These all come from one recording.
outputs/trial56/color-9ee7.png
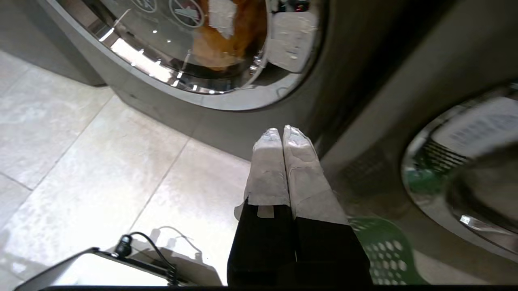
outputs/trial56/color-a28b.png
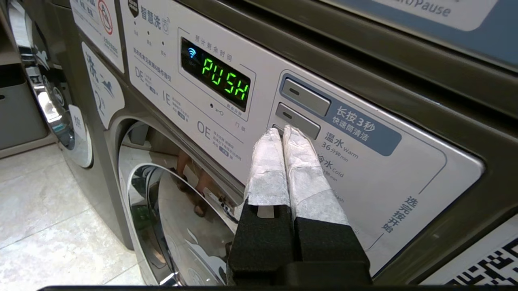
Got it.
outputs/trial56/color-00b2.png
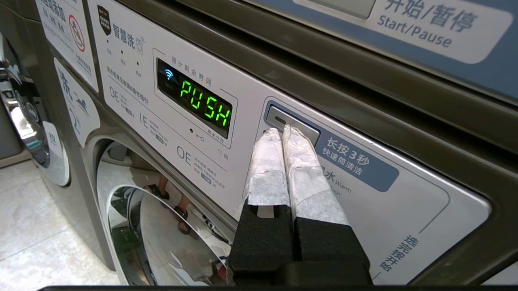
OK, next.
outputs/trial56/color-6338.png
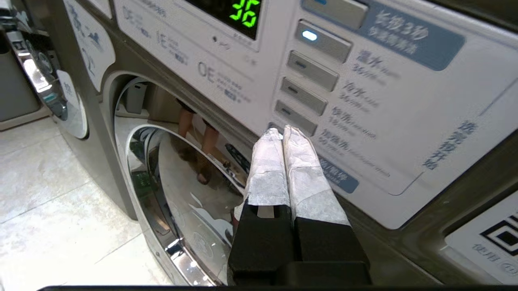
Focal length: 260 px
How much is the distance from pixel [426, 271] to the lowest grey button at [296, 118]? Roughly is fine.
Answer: 125 mm.
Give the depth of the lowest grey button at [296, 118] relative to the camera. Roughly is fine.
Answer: 162 mm.
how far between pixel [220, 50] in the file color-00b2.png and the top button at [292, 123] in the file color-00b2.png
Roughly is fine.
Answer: 53 mm.
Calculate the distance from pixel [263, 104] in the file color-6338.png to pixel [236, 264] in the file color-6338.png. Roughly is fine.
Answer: 120 mm.
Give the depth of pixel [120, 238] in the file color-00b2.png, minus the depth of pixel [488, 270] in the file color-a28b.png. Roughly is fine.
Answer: 464 mm.
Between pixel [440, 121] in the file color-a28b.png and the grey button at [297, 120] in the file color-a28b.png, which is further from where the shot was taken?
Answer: The grey button at [297, 120] in the file color-a28b.png.
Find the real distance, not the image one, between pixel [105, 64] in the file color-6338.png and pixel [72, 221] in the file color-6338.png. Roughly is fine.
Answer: 1027 mm.
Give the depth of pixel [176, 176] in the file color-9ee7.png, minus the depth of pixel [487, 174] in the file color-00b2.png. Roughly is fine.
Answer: 882 mm.
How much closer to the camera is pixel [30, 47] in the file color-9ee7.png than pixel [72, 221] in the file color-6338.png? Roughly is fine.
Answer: 153 mm.
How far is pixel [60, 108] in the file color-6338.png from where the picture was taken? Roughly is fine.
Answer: 949 mm.
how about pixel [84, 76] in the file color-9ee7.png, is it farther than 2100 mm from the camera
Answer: No.
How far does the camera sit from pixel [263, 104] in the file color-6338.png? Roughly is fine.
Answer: 174 mm.
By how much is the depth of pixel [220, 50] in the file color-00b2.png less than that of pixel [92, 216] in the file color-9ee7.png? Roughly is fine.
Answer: 774 mm.
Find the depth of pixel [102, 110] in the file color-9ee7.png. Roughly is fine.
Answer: 1063 mm.
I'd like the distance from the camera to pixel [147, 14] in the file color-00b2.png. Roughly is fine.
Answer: 168 mm.
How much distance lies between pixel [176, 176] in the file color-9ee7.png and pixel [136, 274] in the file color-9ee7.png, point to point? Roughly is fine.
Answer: 431 mm.
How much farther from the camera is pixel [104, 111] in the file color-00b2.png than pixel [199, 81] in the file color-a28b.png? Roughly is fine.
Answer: 88 mm.
